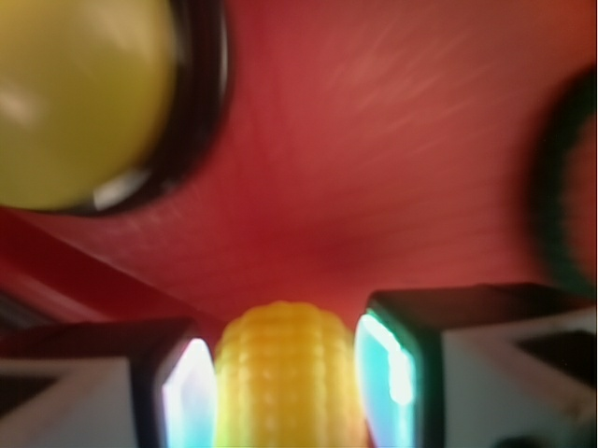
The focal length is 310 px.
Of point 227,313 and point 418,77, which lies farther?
point 227,313

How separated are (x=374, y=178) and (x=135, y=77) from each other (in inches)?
2.51

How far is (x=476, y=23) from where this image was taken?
0.071m

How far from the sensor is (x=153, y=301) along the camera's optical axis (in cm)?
10.3

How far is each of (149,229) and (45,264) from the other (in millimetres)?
39

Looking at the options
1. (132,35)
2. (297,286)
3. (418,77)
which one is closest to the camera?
(132,35)

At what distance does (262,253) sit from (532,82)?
8.9 centimetres

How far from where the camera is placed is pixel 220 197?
90 millimetres

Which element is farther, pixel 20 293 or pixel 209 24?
pixel 20 293

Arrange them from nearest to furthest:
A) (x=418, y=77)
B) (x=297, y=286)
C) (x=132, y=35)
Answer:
(x=132, y=35) → (x=418, y=77) → (x=297, y=286)

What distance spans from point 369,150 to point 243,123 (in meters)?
0.035

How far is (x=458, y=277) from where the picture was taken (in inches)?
3.86

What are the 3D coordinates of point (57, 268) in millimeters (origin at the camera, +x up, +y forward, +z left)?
(-13, 98, 75)

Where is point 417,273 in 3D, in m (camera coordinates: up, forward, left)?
(-0.014, 0.098, -0.043)

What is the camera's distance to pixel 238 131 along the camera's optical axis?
0.273 feet

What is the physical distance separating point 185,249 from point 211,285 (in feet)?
0.048

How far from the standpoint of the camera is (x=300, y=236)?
94 mm

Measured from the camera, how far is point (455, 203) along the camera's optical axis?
89mm

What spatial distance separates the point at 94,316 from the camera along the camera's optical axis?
0.325 feet

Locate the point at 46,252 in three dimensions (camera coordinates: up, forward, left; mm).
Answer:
(-8, 97, 79)

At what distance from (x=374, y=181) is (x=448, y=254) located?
3.5cm

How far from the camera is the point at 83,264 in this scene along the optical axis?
0.099 m

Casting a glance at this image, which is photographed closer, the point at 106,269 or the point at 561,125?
the point at 561,125
